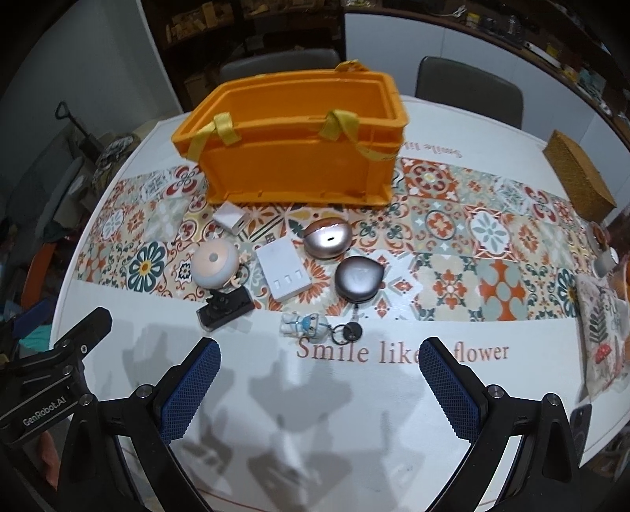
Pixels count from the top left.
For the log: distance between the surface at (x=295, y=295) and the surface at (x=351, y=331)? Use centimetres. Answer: They're about 8.0 cm apart.
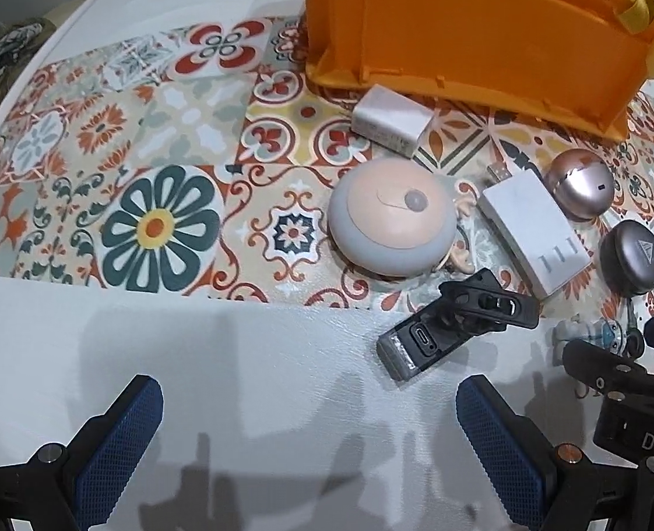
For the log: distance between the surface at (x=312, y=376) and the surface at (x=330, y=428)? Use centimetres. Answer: They're about 2.9 cm apart.
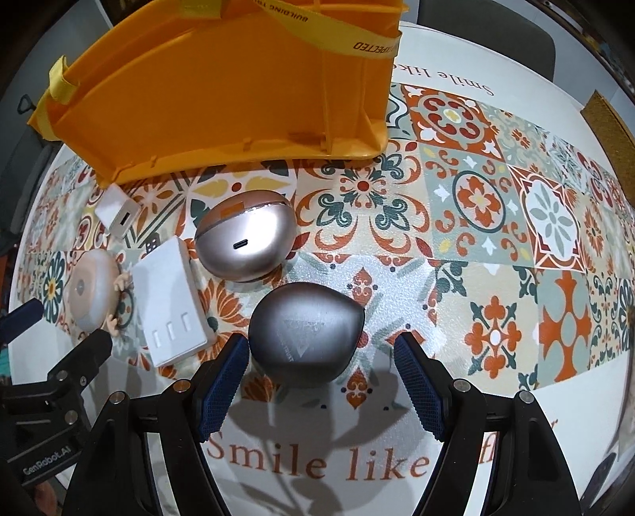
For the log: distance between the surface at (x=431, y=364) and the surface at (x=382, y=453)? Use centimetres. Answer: They're about 7.7 cm apart.
